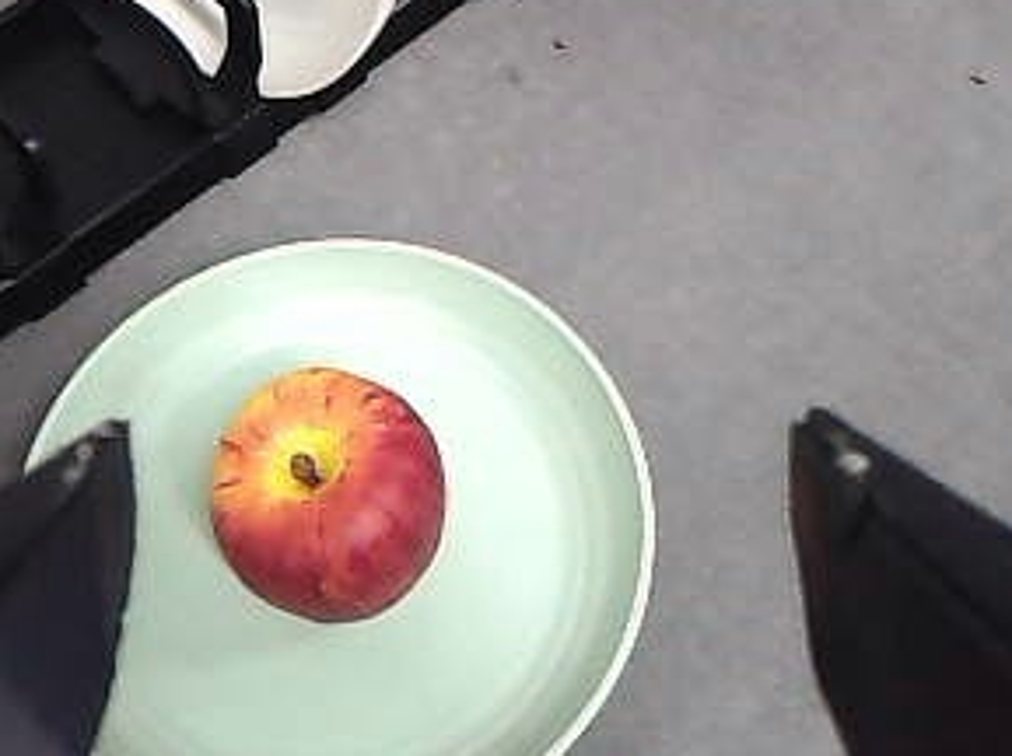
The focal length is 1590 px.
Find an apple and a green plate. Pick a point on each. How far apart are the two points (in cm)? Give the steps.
Apple: at (323, 463), depth ≈ 46.5 cm
Green plate: at (264, 726), depth ≈ 48.3 cm
Difference across the image ≈ 8.5 cm
Depth difference = 48.3 − 46.5 = 1.8 cm
Straight-line distance = √(difference across the image² + depth difference²) = √(8.5² + 1.8²) = 8.7 cm
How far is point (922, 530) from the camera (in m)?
0.108
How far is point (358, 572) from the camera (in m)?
0.461
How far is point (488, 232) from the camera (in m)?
0.588
